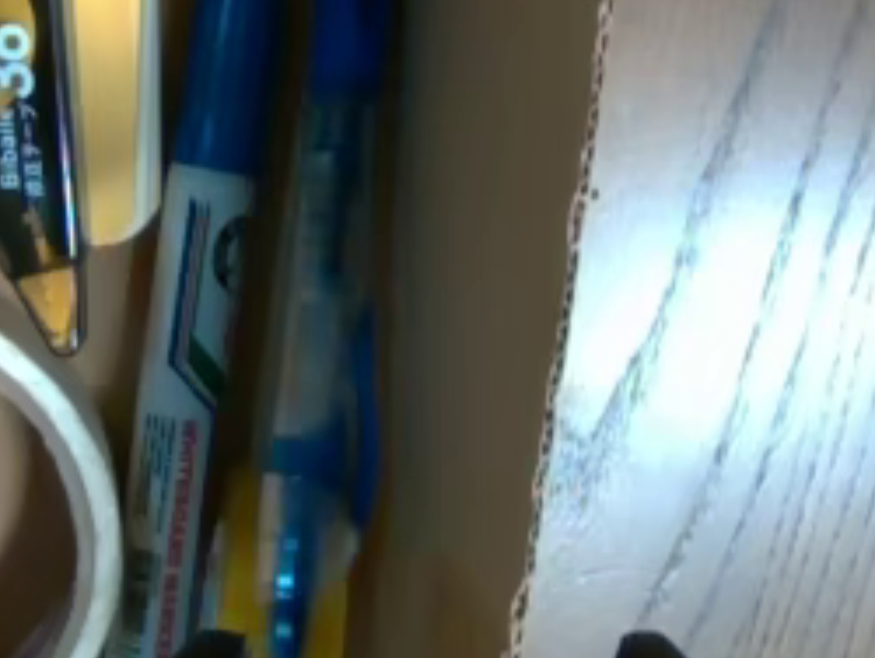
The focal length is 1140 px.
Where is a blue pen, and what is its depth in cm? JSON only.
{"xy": [323, 449], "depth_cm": 18.9}
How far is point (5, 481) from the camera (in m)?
0.199
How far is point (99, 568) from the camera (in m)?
0.184
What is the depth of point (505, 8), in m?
0.142
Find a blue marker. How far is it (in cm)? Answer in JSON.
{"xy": [239, 19], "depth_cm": 18.8}
